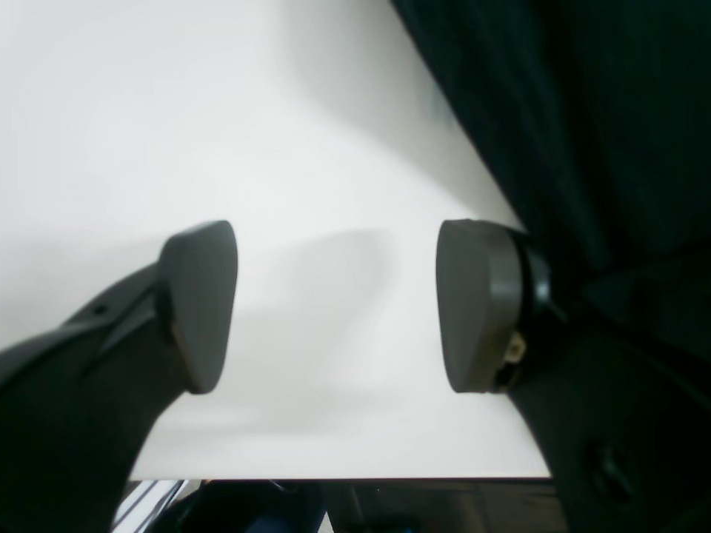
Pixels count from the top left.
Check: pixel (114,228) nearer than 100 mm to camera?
No.
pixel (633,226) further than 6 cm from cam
Yes.
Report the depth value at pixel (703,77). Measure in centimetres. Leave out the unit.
11
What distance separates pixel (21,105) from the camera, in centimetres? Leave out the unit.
18
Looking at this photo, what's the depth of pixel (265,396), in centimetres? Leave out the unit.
18
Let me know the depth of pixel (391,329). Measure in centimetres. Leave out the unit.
15
